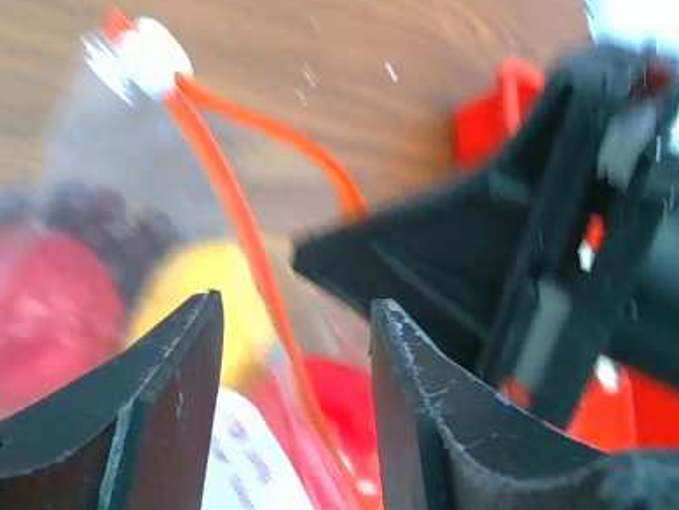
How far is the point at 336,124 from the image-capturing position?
54.4 cm

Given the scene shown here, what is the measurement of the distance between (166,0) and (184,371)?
420 mm

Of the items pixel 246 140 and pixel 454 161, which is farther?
pixel 454 161

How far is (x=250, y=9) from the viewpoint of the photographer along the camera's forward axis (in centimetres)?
51.0

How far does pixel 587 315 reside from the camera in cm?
15.5

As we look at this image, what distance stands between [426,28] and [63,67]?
1.163 feet

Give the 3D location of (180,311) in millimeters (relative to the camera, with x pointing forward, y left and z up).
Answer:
(135, 31, -11)

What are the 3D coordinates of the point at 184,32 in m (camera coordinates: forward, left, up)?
(0.470, 0.110, 0.158)

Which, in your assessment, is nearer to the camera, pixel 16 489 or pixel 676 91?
pixel 16 489

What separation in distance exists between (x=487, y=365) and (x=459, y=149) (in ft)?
1.515

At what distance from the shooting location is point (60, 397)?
3.62 inches

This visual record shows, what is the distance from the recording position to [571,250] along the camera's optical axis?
0.537 feet

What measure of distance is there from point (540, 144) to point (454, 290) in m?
0.055

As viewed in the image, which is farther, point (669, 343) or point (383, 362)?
point (669, 343)

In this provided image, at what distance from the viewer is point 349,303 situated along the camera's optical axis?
8.90 inches

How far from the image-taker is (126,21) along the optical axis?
44.3 centimetres

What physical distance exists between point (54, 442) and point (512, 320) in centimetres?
11.9

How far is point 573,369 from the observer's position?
0.531 ft

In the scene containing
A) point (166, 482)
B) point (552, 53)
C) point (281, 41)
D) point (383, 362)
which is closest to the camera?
point (166, 482)

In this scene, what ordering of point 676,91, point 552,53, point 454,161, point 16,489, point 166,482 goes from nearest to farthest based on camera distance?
point 16,489 < point 166,482 < point 676,91 < point 454,161 < point 552,53

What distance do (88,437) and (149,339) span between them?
0.040 meters

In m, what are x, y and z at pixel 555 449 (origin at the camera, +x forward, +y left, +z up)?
(0.076, -0.024, -0.021)

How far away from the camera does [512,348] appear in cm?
17.2
